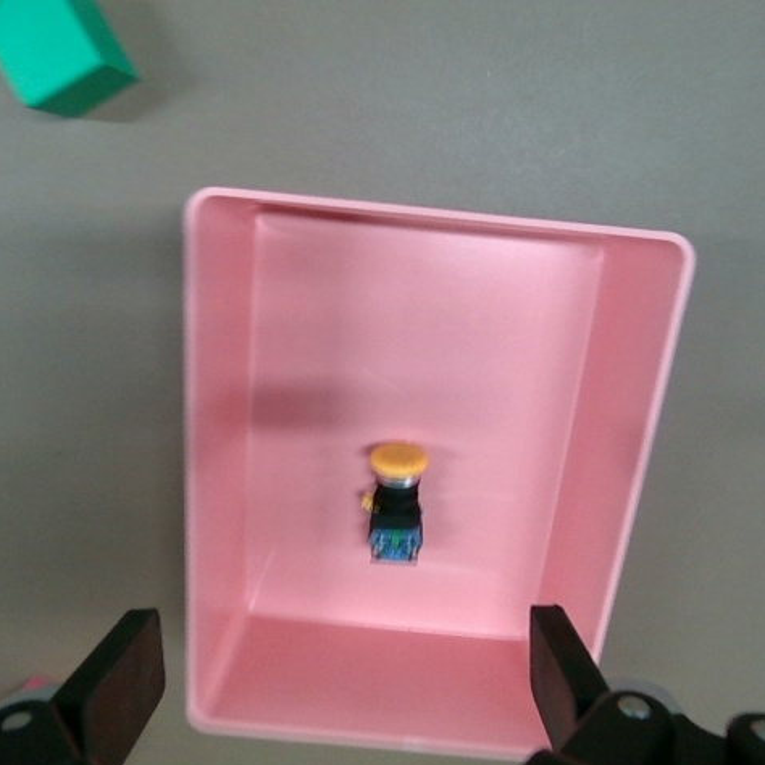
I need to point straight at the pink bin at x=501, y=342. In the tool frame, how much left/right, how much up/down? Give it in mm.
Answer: 87 to the right, 62 up
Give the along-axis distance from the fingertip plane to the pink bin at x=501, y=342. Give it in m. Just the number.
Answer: 0.253
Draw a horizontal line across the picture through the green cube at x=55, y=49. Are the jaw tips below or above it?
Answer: below
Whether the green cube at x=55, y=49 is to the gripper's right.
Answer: no
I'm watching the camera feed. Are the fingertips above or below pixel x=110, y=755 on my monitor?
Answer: above
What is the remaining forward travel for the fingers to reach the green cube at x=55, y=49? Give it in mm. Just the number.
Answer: 184
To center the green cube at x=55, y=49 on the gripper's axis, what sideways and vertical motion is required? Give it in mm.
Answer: 159 to the left, 216 up
